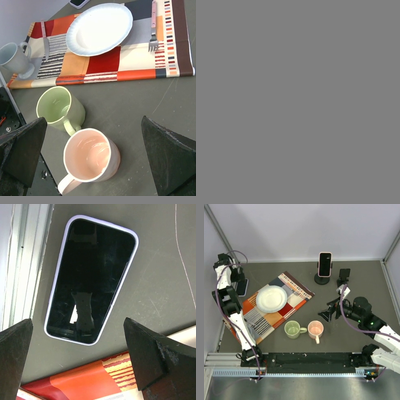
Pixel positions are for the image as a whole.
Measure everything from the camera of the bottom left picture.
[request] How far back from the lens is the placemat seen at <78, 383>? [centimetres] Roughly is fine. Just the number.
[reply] 26
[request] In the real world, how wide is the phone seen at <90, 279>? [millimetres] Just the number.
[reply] 74
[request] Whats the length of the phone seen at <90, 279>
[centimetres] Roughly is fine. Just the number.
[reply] 15
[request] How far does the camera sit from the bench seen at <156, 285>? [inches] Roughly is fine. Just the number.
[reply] 7
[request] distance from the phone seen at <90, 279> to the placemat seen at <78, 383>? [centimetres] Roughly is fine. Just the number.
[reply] 18
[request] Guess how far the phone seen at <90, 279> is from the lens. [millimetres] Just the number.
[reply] 177
